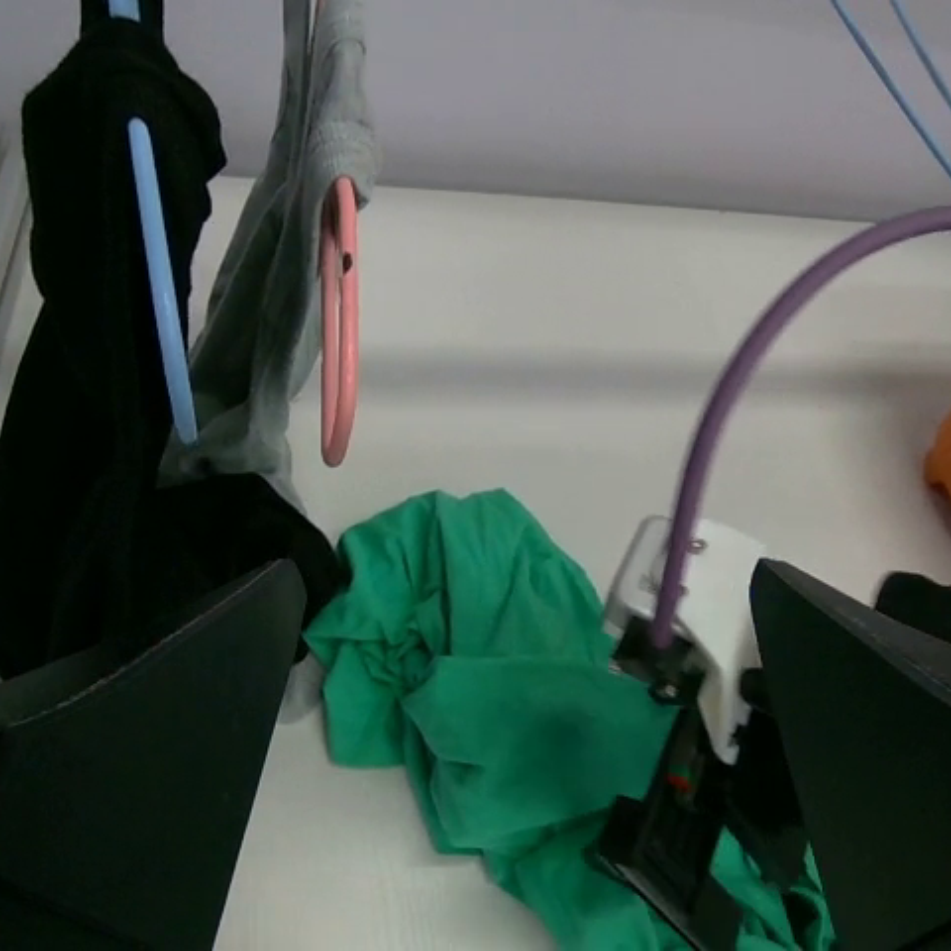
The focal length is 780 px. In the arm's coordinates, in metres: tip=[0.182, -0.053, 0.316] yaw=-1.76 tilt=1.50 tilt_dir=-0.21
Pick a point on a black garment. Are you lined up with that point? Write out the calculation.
Black garment: at (68, 549)
Spot straight below the gripper: (417, 863)
Gap right in the image ≈ -0.151 m
Gap up in the image ≈ 0.080 m
Image right, in the arm's axes = (cos(yaw), sin(yaw)) = (cos(-1.76), sin(-1.76)) = (-0.188, -0.982)
Image up, in the arm's axes = (-sin(yaw), cos(yaw)) = (0.982, -0.188)
Move = gap right * image right + gap up * image up = -0.151 * (-0.188, -0.982) + 0.080 * (0.982, -0.188) = (0.107, 0.133) m
New position = tip + move = (0.182, -0.053) + (0.107, 0.133) = (0.289, 0.080) m
Distance to move = sqrt(0.107^2 + 0.133^2) = 0.171 m
Lined up (within 0.02 m)? 0.171 >= 0.02, so no
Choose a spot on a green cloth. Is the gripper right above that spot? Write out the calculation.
Green cloth: at (464, 648)
Spot straight below the gripper: (417, 863)
Gap right in the image ≈ 0.014 m
Gap up in the image ≈ 0.096 m
Image right, in the arm's axes = (cos(yaw), sin(yaw)) = (cos(-1.76), sin(-1.76)) = (-0.188, -0.982)
Image up, in the arm's axes = (-sin(yaw), cos(yaw)) = (0.982, -0.188)
Move = gap right * image right + gap up * image up = 0.014 * (-0.188, -0.982) + 0.096 * (0.982, -0.188) = (0.092, -0.032) m
New position = tip + move = (0.182, -0.053) + (0.092, -0.032) = (0.274, -0.085) m
Distance to move = sqrt(0.092^2 + (-0.032)^2) = 0.097 m
Lined up (within 0.02 m)? 0.097 >= 0.02, so no
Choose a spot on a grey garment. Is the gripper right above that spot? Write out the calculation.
Grey garment: at (258, 385)
Spot straight below the gripper: (417, 863)
Gap right in the image ≈ -0.089 m
Gap up in the image ≈ 0.145 m
Image right, in the arm's axes = (cos(yaw), sin(yaw)) = (cos(-1.76), sin(-1.76)) = (-0.188, -0.982)
Image up, in the arm's axes = (-sin(yaw), cos(yaw)) = (0.982, -0.188)
Move = gap right * image right + gap up * image up = -0.089 * (-0.188, -0.982) + 0.145 * (0.982, -0.188) = (0.159, 0.060) m
New position = tip + move = (0.182, -0.053) + (0.159, 0.060) = (0.341, 0.007) m
Distance to move = sqrt(0.159^2 + 0.060^2) = 0.170 m
Lined up (within 0.02 m)? 0.170 >= 0.02, so no
